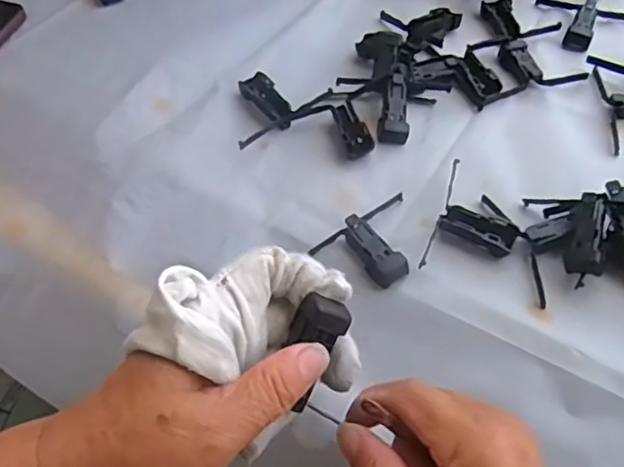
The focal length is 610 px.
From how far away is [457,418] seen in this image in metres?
0.25

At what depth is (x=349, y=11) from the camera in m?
0.51

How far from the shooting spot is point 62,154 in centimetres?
39.6

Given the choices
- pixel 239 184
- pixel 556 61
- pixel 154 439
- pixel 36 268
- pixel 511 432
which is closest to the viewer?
pixel 154 439

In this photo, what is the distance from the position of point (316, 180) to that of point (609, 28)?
286 mm

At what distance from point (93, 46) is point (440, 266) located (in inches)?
12.57

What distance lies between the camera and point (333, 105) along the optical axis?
0.44 meters

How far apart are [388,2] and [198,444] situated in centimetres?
41.3

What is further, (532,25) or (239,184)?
(532,25)

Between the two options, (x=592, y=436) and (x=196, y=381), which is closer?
(x=196, y=381)

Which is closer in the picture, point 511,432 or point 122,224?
point 511,432

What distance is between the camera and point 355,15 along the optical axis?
0.50 m

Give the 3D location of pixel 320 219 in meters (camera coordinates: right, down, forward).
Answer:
(0.005, -0.009, 0.399)

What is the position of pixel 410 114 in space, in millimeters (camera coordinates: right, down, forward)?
(74, -89, 447)

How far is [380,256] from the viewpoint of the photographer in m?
0.37

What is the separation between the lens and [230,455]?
23.1 centimetres

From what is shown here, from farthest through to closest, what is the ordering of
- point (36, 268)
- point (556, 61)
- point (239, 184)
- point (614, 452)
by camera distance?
point (556, 61)
point (239, 184)
point (36, 268)
point (614, 452)

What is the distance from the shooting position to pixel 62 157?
0.40 meters

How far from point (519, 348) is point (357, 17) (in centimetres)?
30.4

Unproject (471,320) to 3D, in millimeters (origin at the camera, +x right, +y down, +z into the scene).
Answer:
(93, 50, 355)

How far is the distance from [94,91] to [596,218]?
1.138 feet

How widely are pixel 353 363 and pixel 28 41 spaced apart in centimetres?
39.4

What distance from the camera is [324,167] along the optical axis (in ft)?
1.38
